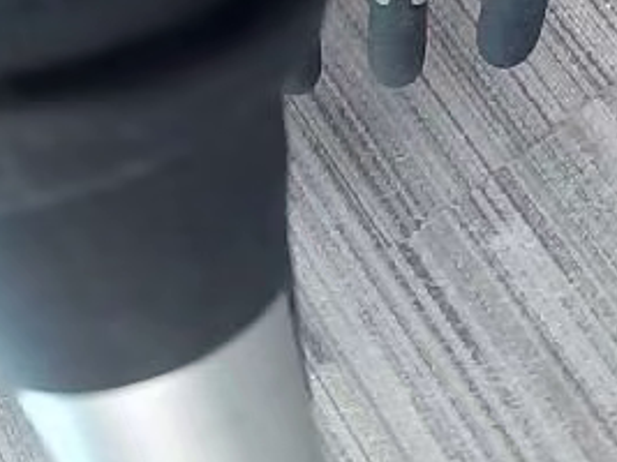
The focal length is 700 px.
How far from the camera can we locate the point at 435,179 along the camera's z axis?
624 mm

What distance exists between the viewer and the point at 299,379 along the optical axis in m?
0.063

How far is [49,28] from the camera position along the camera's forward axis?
0.040 meters

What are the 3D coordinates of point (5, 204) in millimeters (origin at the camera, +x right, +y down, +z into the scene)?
(-18, -2, 42)

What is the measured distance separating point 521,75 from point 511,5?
0.455 m

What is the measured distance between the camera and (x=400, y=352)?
64.2 cm

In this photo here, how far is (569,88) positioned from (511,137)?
5.9 centimetres

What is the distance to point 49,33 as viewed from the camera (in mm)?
40

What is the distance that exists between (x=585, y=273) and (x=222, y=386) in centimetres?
56.2

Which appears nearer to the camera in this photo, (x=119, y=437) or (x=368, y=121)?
(x=119, y=437)

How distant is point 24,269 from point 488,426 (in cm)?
60.9

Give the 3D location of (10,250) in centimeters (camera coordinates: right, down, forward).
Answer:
(-1.9, 0.1, 4.5)

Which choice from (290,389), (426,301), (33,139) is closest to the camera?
(33,139)

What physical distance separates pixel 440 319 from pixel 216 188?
59.4 centimetres

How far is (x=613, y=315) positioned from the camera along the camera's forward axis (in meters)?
0.559

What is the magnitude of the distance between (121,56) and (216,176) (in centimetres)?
1.0

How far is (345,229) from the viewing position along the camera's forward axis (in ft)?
2.184

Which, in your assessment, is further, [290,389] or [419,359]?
[419,359]

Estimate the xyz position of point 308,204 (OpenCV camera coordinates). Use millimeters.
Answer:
(-2, -26, 684)

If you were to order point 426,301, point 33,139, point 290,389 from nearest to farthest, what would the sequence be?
point 33,139, point 290,389, point 426,301

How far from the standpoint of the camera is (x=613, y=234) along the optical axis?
21.95 inches

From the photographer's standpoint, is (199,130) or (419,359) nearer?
(199,130)

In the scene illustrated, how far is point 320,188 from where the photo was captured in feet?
2.223
